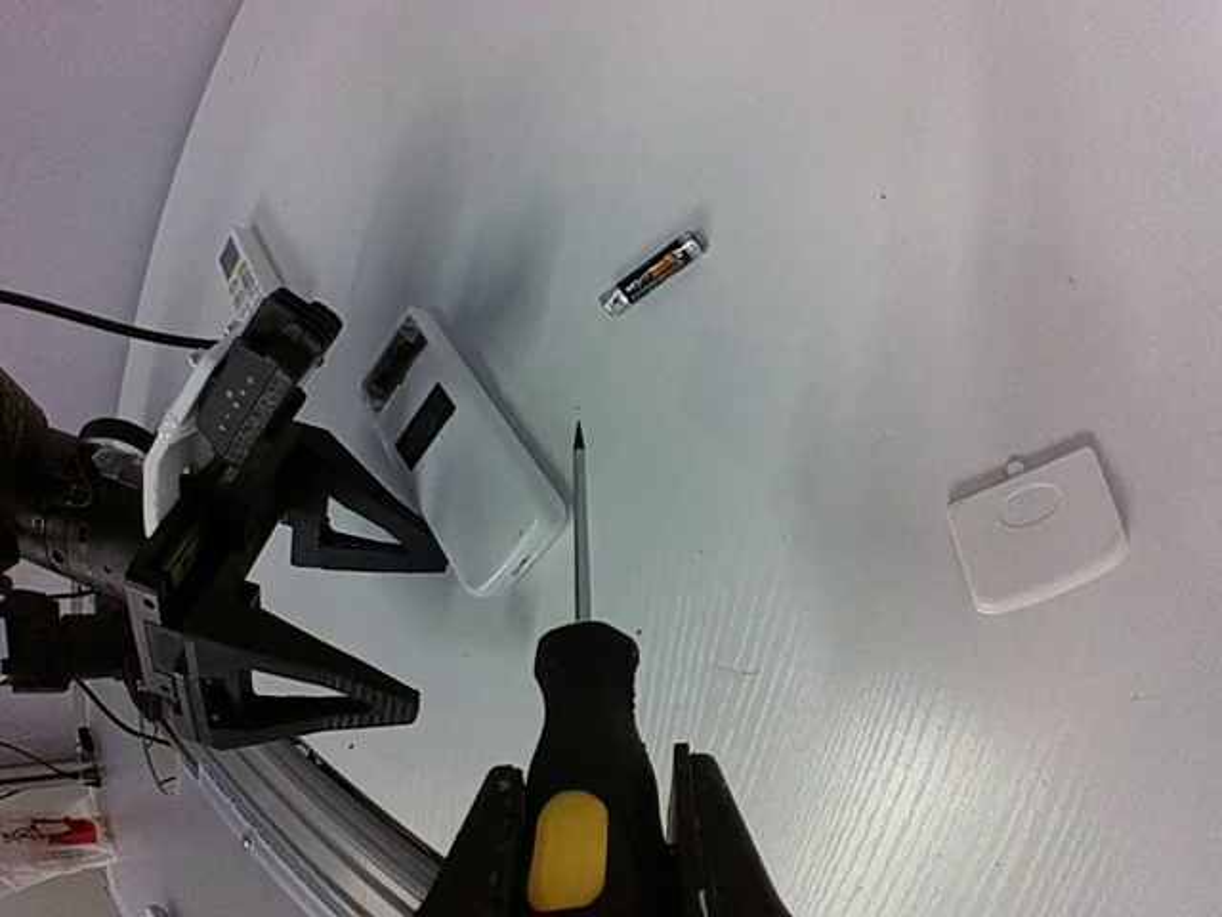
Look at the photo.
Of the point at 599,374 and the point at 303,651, the point at 599,374 is lower.
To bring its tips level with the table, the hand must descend 12.0 centimetres.
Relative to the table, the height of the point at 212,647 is 12.2 centimetres.
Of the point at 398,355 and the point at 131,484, the point at 398,355 is lower.
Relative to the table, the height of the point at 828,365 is 0.0 centimetres.
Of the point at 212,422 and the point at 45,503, the point at 212,422 is lower.
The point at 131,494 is 12.9 centimetres above the table.
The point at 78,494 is 14.8 centimetres above the table.
